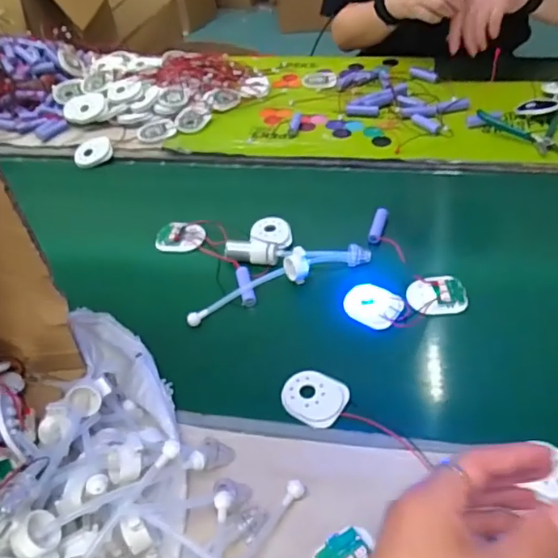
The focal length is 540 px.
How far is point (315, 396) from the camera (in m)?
0.48
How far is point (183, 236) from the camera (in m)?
0.66
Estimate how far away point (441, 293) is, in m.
0.55
